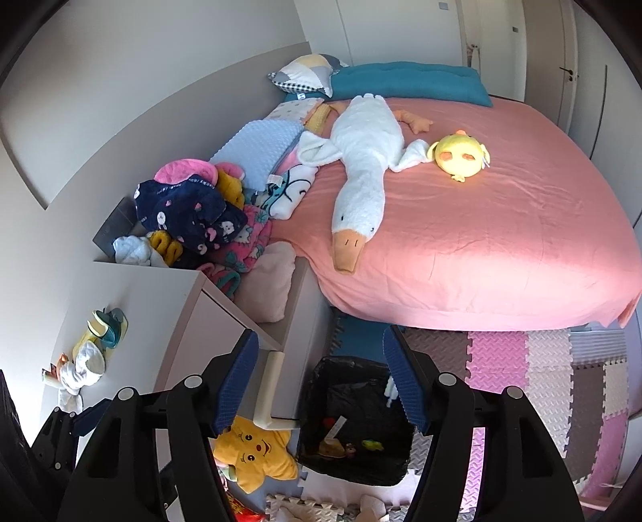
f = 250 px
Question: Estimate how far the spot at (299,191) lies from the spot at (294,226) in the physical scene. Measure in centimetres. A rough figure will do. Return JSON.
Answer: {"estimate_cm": 13}

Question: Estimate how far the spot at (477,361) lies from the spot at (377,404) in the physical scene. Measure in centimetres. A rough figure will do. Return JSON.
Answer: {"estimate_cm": 42}

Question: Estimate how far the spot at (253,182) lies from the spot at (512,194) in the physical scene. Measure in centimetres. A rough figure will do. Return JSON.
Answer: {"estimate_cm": 86}

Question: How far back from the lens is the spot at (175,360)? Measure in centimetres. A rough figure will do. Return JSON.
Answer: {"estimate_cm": 26}

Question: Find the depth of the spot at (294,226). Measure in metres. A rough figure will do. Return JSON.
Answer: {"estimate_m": 0.71}

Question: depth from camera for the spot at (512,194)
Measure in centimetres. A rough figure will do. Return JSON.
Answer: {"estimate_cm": 62}

